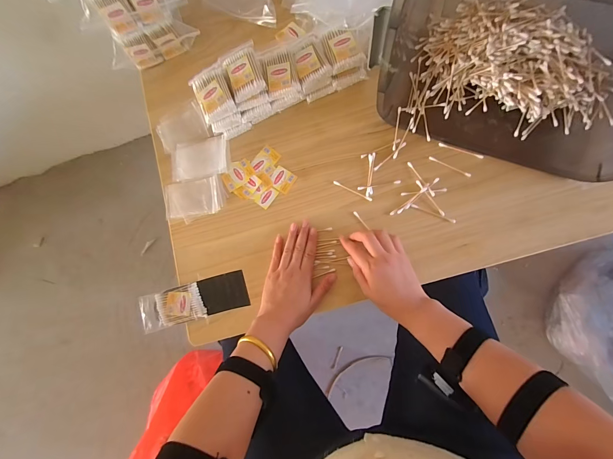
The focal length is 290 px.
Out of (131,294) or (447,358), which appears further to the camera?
(131,294)

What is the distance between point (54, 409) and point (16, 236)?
0.615 meters

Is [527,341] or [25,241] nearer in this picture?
[527,341]

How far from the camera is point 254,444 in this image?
45.6 centimetres

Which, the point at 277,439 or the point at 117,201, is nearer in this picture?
the point at 277,439

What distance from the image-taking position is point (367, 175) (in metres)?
0.496

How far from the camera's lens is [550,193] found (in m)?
0.447

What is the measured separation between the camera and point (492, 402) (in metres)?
0.313

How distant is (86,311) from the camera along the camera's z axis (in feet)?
3.400

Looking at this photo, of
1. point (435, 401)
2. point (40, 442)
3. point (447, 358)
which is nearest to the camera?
point (447, 358)

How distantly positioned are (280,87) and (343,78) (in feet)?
0.372

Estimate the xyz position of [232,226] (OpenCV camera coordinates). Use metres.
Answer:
(-0.132, -0.005, 0.520)

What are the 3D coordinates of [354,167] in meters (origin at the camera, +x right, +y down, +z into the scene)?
(0.083, -0.107, 0.504)

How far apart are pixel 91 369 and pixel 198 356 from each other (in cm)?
47.0

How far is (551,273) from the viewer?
849 mm

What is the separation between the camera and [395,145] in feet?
1.631

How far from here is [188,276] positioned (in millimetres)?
520

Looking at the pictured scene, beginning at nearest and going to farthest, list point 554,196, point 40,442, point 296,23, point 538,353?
point 554,196 < point 296,23 < point 538,353 < point 40,442

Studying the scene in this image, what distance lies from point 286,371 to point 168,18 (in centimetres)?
67.2

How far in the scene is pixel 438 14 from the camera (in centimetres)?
49.2

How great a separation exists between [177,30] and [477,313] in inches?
28.52

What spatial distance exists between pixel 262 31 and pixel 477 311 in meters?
0.637

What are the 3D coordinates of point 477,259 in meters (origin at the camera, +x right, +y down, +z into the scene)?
(0.261, 0.046, 0.448)
